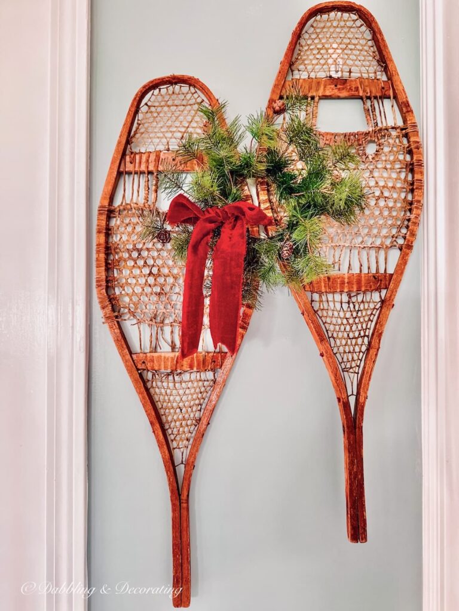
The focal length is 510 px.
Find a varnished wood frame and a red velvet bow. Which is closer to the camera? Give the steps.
Varnished wood frame: pixel (135, 360), depth ≈ 101.4 cm
Red velvet bow: pixel (221, 268), depth ≈ 87.0 cm
Comparison: 87.0 < 101.4
Closer to the camera: red velvet bow
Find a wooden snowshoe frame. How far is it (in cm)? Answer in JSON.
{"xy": [158, 295], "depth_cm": 102.3}
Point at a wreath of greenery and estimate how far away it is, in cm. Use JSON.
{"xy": [286, 177], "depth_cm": 93.8}
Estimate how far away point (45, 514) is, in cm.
100.9
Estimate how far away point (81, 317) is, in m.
1.029
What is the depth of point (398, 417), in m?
1.040
